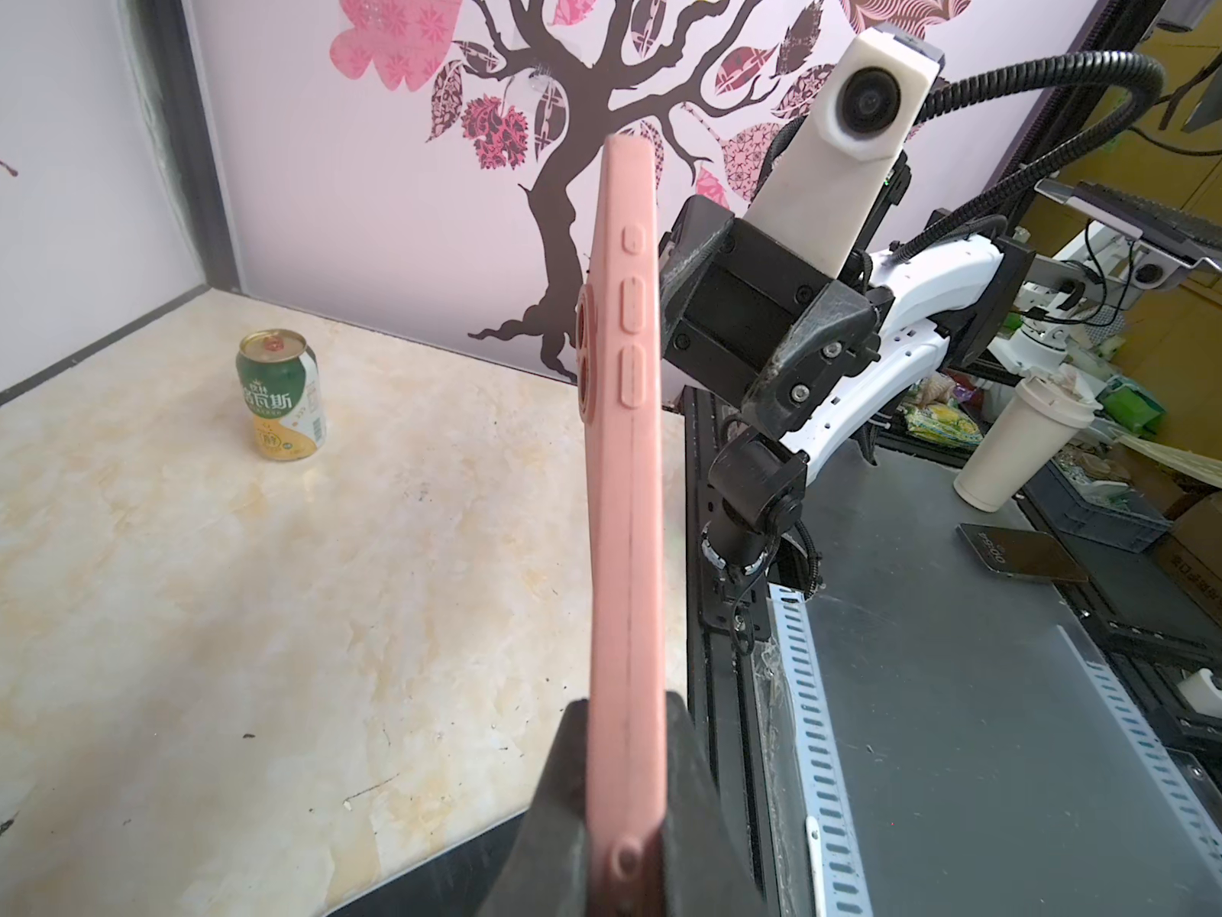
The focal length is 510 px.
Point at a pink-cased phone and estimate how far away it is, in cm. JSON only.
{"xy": [616, 300], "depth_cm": 9.1}
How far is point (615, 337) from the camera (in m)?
0.089
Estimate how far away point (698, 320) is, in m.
0.248
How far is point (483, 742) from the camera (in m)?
0.384
